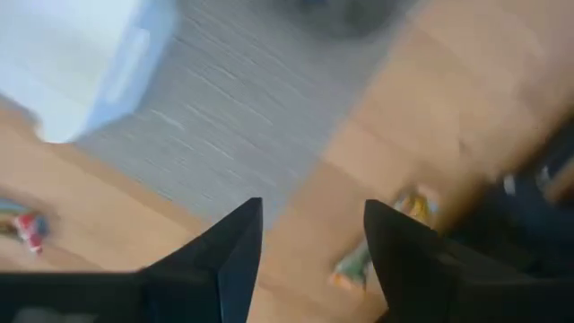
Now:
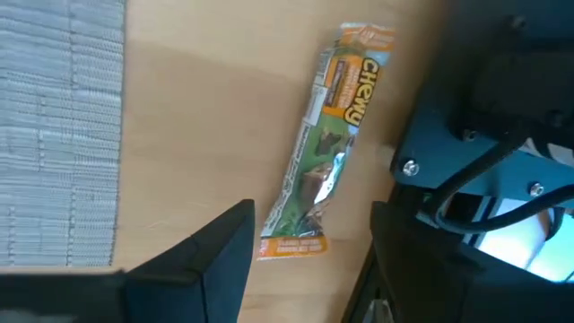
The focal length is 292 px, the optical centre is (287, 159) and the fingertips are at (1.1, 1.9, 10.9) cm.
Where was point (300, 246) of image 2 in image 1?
[351, 284]
